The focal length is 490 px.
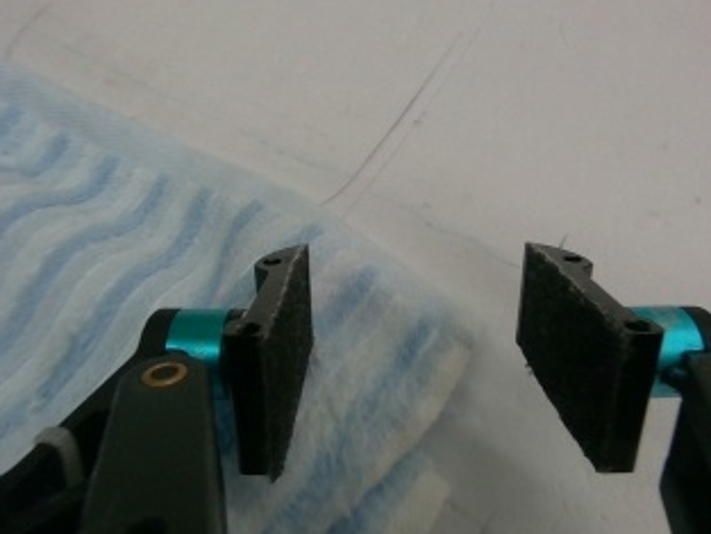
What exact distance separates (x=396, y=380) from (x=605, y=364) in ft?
0.184

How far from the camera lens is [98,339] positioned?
5.08 inches

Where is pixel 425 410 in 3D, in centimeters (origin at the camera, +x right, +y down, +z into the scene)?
(1.7, 3.4, 11.6)

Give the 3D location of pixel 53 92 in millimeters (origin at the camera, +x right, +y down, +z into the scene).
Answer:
(-101, -59, 166)

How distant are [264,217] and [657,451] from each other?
11.2 centimetres

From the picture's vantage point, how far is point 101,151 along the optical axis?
0.506ft

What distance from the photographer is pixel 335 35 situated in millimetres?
166

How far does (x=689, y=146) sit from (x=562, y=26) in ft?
0.186

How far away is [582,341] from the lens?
0.254ft

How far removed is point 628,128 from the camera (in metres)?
0.142

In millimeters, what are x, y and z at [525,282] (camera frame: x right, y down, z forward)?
(34, 3, 97)

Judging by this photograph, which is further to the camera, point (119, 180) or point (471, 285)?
point (119, 180)

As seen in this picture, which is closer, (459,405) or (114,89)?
(459,405)

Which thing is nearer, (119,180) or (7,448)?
(7,448)

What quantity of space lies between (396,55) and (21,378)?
0.143 meters

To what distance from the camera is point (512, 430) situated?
11.3 centimetres

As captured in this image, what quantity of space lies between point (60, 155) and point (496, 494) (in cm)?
15.7

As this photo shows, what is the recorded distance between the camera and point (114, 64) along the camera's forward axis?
0.169m

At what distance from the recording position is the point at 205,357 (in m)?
0.071

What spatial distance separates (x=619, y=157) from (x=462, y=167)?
45 millimetres

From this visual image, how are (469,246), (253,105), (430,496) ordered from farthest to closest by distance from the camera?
(253,105) > (469,246) > (430,496)

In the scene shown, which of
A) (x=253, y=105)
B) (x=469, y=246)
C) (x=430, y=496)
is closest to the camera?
(x=430, y=496)

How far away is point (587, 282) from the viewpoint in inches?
3.17
